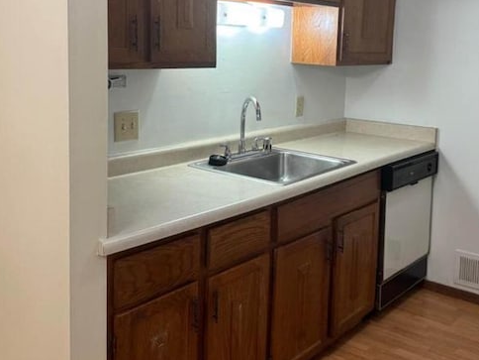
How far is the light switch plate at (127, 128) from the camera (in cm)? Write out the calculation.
Endpoints: (126, 111), (125, 141)
True size ~ 12.1 cm
Size in the image = sqrt((126 - 125)**2 + (141 - 111)**2) = 30 px
Focal length ~ 570 px
Depth = focal length * true size / size in the image = 570 * 12.1 / 30 = 229.9 cm
